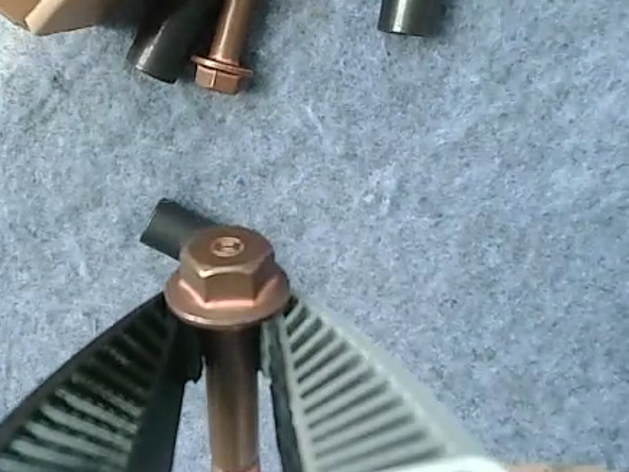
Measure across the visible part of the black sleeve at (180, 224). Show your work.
Physical span ≈ 1.8 cm
Edge pixels: (166, 254), (189, 208)
Span in pixels = √((189 − 166)² + (254 − 208)²) = 51 px
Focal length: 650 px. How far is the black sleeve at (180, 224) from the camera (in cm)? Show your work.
Depth = focal length × physical span ÷ span in pixels = 650 × 1.8 ÷ 51 = 22.9 cm
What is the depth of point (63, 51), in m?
0.23
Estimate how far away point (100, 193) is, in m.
0.24
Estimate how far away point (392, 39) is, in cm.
21.6
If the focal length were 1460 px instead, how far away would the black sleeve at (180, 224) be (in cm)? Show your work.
Depth = focal length × physical span ÷ span in pixels = 1460 × 1.8 ÷ 51 = 51.5 cm
